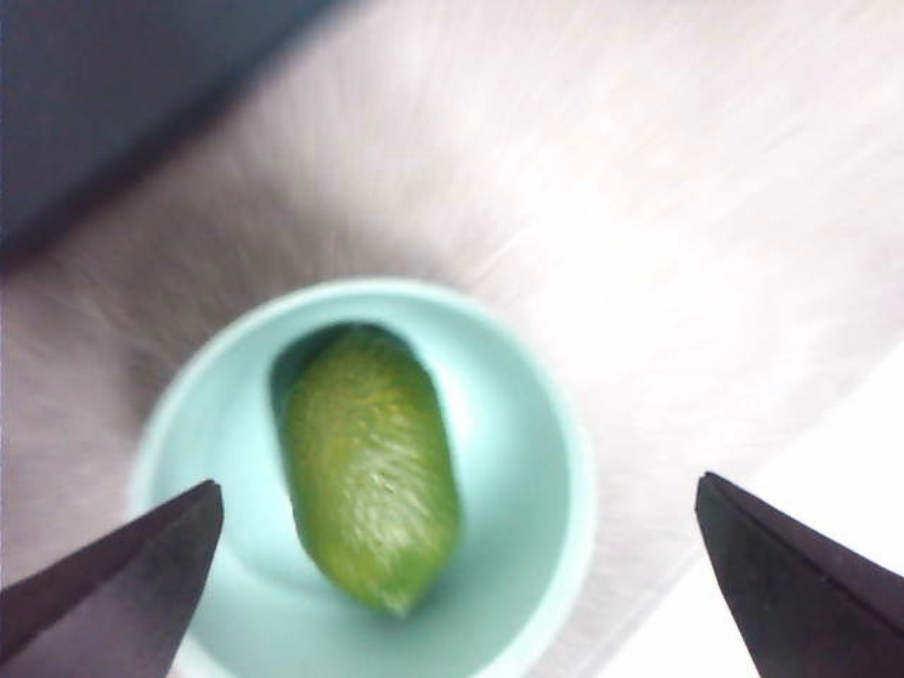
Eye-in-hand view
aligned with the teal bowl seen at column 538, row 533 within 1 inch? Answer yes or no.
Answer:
No
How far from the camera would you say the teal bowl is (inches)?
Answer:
8 inches
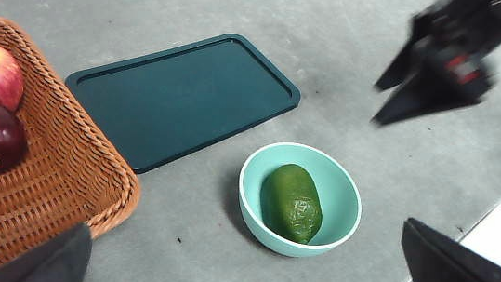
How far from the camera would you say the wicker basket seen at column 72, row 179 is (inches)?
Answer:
16 inches
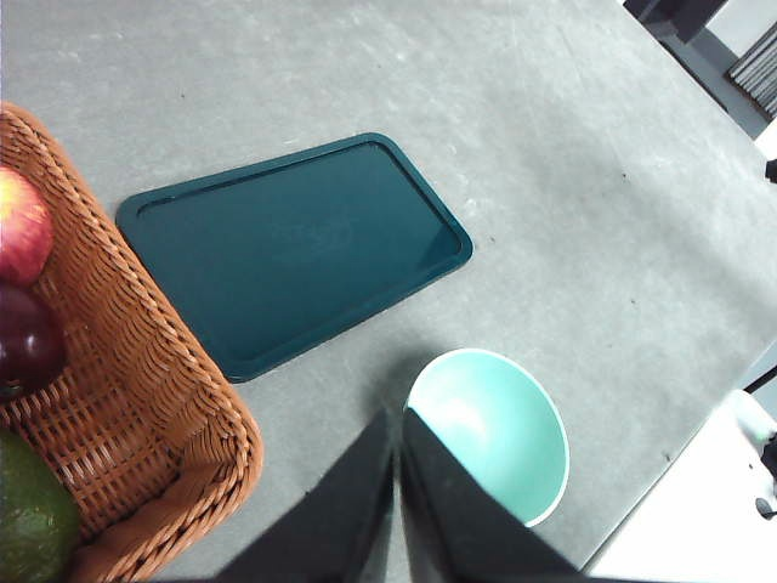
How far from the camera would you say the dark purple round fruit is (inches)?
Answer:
11 inches
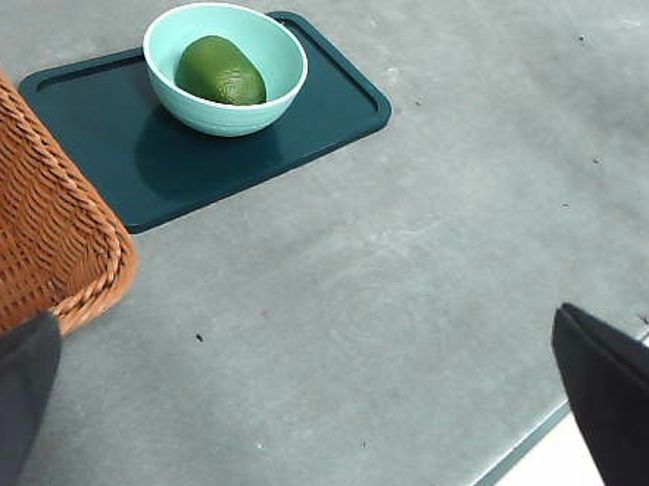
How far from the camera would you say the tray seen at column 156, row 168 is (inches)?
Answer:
19 inches
